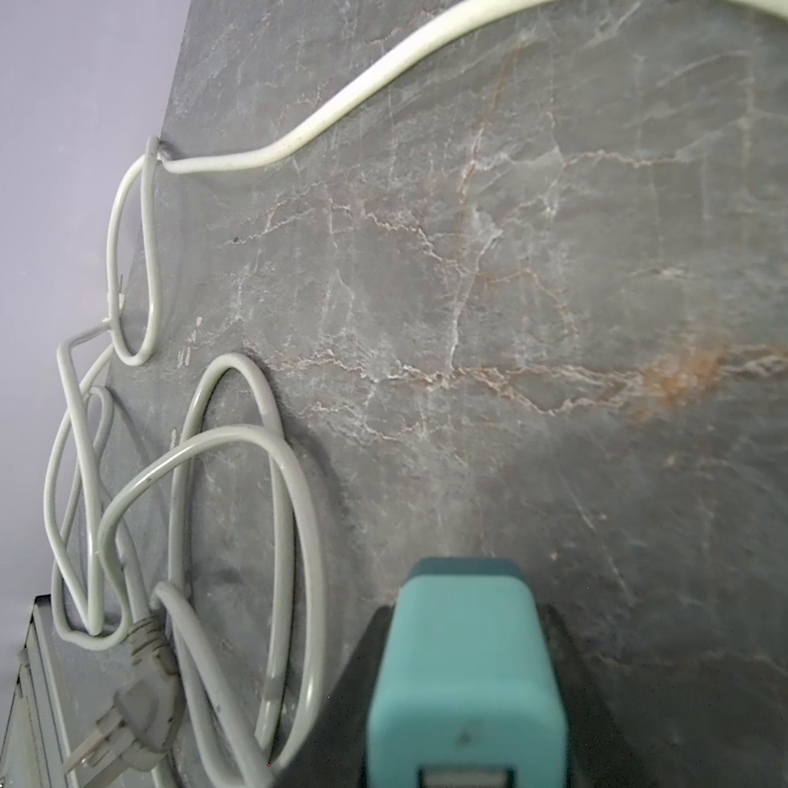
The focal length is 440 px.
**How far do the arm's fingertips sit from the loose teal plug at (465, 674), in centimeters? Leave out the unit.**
3.7

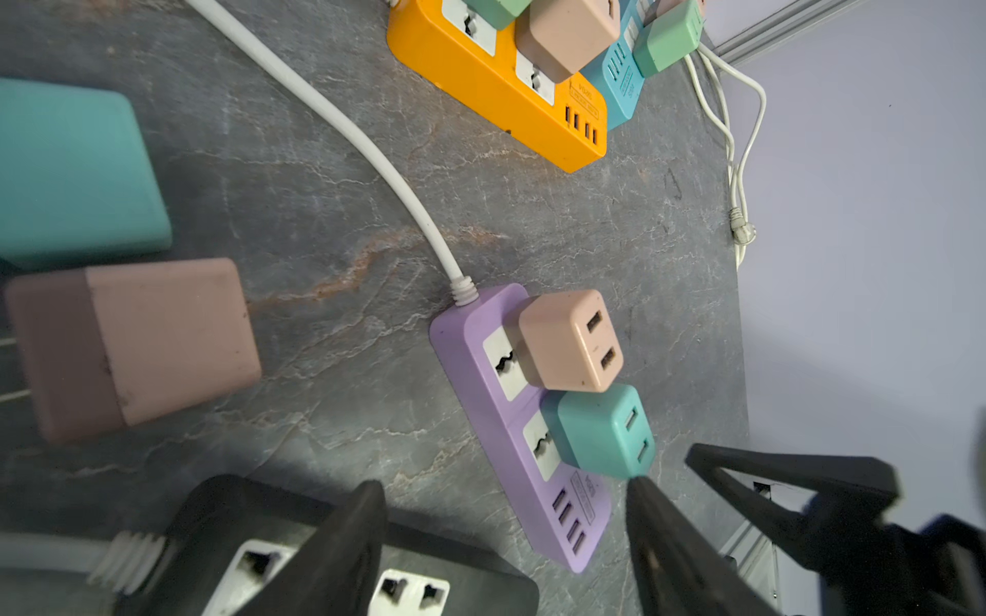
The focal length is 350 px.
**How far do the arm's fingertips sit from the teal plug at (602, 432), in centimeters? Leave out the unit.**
8.7

